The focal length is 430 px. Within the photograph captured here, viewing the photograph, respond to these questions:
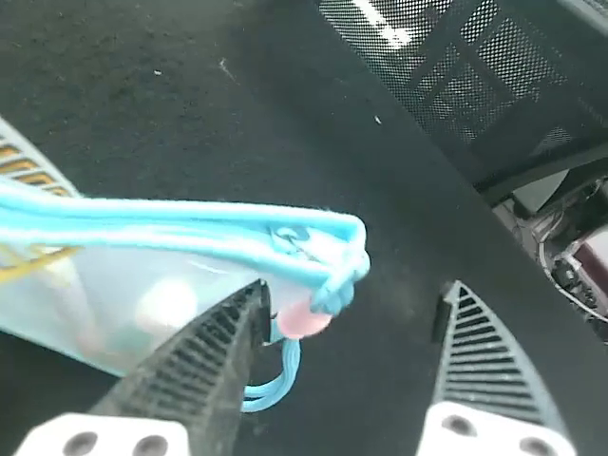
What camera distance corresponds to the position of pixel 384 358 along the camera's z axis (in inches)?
13.82

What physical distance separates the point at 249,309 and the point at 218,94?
347 mm

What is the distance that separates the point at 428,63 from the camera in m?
0.582

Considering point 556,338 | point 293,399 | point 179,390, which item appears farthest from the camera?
point 556,338

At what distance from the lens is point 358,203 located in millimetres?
419

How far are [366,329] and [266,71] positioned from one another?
0.284 m

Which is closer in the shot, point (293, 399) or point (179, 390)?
point (179, 390)

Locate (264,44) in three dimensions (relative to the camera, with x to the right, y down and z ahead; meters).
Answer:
(-0.038, -0.199, 0.479)

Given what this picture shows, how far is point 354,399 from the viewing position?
0.326 meters

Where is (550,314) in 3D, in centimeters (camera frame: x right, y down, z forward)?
(25.8, 9.4, 44.4)

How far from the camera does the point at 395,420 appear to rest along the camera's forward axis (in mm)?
330

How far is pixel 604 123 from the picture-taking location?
501 millimetres

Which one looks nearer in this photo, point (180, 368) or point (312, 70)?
point (180, 368)

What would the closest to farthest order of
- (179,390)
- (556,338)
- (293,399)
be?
(179,390) → (293,399) → (556,338)

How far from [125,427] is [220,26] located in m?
0.467

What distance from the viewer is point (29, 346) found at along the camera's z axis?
0.268 m

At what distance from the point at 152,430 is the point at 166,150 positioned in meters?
0.322

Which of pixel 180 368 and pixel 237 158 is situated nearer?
pixel 180 368

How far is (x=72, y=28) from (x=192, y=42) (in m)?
0.109

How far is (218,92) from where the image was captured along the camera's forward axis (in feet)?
1.381

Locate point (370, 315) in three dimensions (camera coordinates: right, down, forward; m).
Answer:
(0.061, 0.079, 0.365)

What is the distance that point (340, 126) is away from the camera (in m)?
0.461

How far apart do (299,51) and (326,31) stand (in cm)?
6.2
